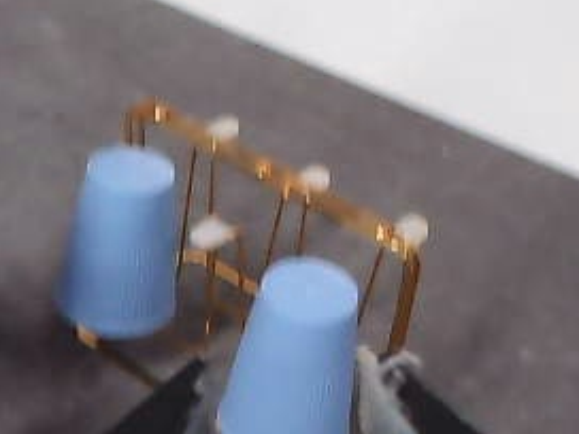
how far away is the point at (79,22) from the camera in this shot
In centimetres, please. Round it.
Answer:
around 108 cm
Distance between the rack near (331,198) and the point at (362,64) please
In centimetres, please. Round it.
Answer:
around 50 cm
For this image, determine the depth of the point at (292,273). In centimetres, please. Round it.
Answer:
around 55 cm
